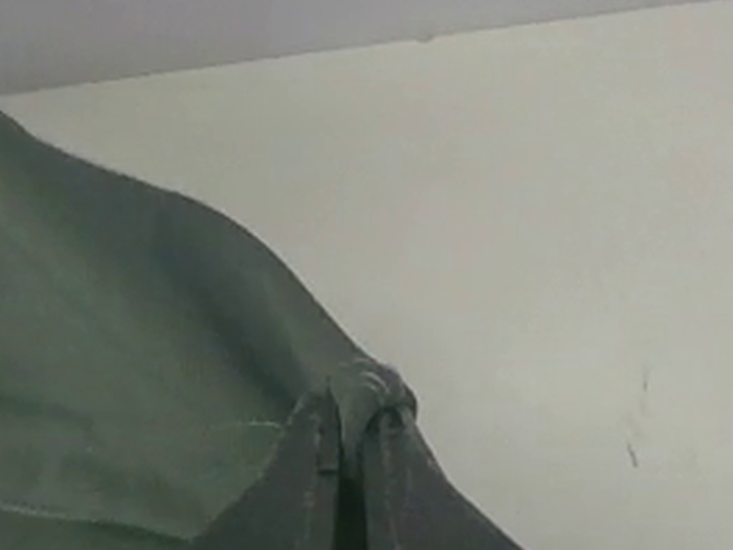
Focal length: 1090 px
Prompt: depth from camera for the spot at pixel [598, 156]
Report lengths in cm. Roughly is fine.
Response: 65 cm

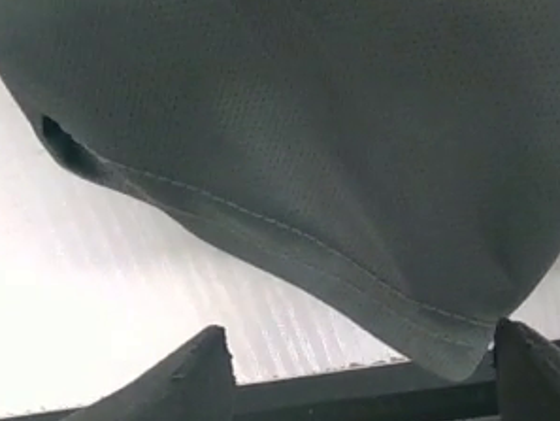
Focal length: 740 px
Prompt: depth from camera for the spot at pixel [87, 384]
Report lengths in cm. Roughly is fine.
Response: 20 cm

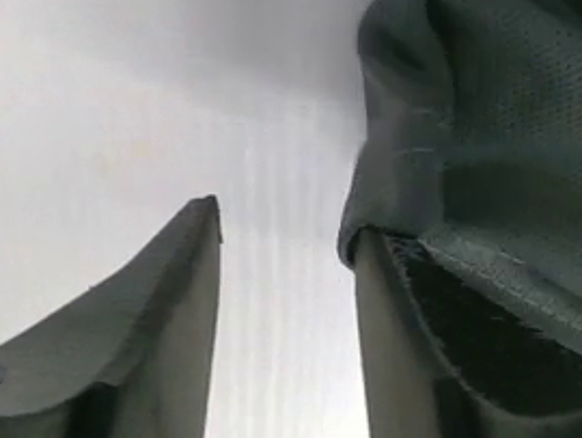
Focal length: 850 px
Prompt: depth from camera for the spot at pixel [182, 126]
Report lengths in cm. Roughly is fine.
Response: 17 cm

